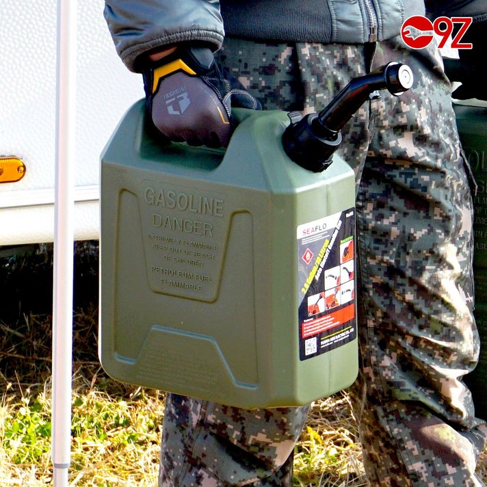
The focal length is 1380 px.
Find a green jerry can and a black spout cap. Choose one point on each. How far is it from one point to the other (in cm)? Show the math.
Green jerry can: pixel (233, 257), depth ≈ 161.6 cm
Black spout cap: pixel (340, 110), depth ≈ 158.7 cm
Difference in the image plane ≈ 20.9 cm
Depth difference = 161.6 - 158.7 = 2.9 cm
Straight-line distance = √(difference in the image plane² + depth difference²) = √(20.9² + 2.9²) = 21.1 cm
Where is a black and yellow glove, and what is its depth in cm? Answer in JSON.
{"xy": [193, 97], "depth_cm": 162.2}
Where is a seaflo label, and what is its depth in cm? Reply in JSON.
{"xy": [327, 283], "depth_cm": 163.3}
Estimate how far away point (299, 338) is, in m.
1.612
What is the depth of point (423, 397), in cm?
189.1
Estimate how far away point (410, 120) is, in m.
1.814
